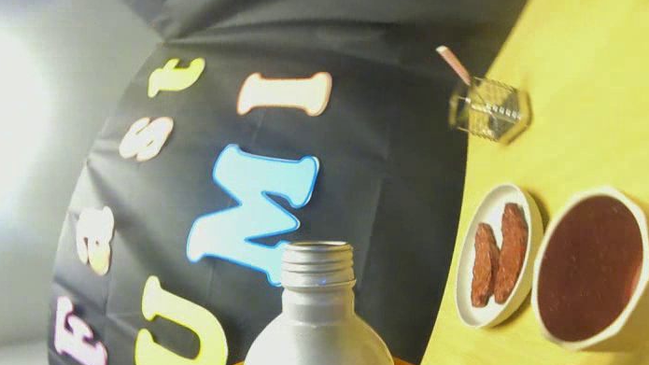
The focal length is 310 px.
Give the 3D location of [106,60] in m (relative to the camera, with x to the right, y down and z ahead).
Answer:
(-0.996, -0.741, 1.068)

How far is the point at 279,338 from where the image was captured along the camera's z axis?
9.6 cm

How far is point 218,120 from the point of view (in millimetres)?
826

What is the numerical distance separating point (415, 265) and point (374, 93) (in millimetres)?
487

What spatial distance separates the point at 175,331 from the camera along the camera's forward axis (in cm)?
58.9

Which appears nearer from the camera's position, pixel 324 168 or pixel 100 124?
pixel 324 168

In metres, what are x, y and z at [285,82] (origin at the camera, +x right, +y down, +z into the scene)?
(-0.108, -0.331, 0.831)

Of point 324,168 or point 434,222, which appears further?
point 324,168

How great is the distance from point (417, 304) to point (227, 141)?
64.3cm

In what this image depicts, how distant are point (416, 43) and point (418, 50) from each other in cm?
2.9

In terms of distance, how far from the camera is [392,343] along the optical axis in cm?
49.8

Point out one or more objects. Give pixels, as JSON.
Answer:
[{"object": "table", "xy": [610, 79]}]

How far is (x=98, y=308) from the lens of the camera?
678 mm

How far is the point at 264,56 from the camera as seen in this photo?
0.909 meters

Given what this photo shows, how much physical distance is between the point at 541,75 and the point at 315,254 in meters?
0.391

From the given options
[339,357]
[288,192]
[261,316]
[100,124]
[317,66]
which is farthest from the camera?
[100,124]

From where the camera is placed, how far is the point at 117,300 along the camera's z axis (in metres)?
0.668

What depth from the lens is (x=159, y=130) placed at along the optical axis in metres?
0.885
